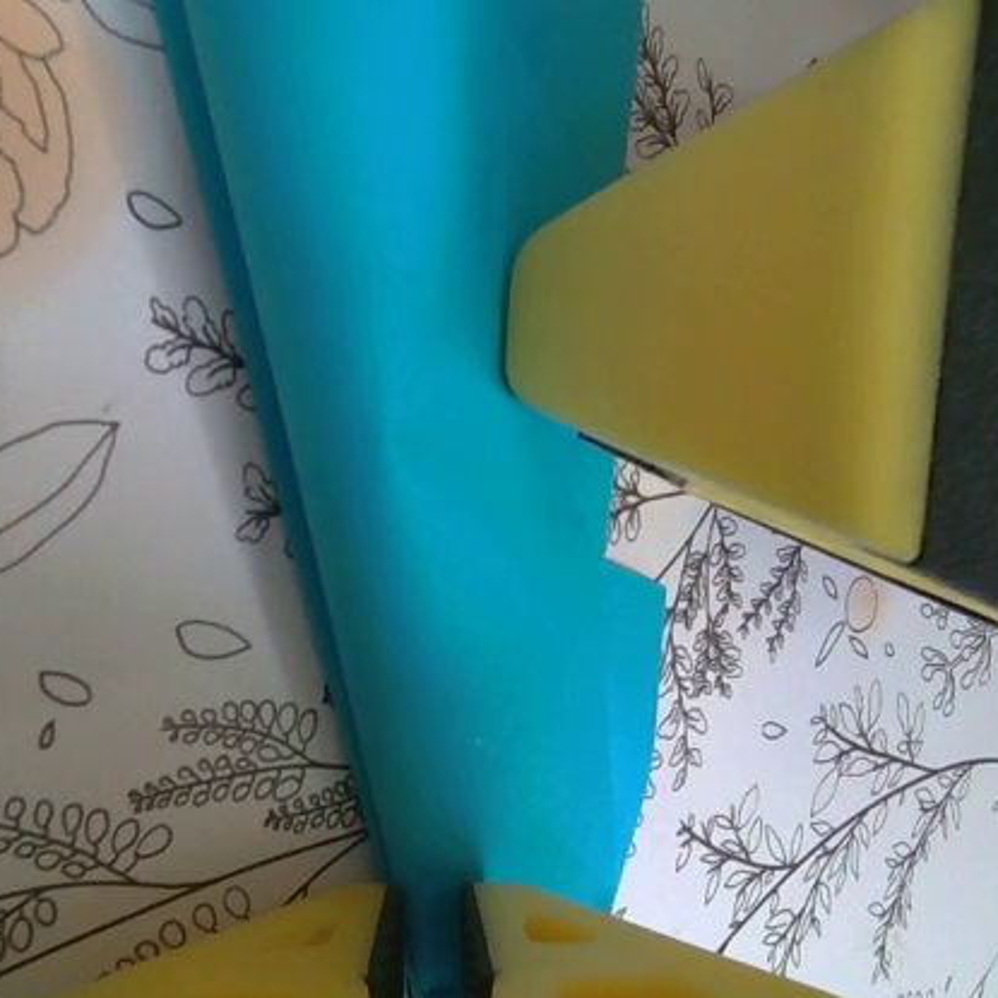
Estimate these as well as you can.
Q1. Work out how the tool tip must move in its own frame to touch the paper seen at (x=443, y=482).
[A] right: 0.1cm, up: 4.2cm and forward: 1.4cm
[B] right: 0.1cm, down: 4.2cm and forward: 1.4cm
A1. A

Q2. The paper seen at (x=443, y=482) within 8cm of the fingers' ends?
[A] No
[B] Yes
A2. B

